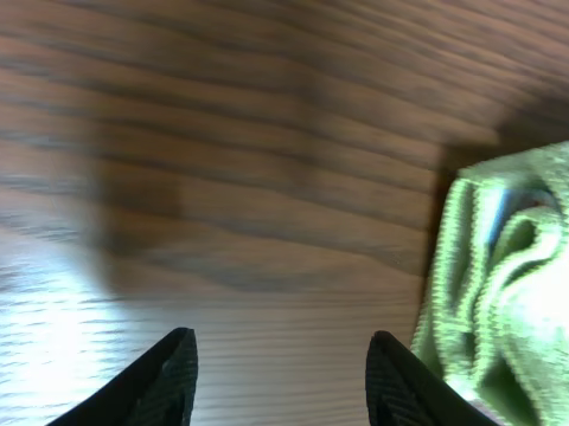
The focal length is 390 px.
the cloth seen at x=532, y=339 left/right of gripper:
Right.
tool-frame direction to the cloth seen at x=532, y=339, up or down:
Down.
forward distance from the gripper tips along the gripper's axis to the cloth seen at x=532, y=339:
4.1 centimeters.
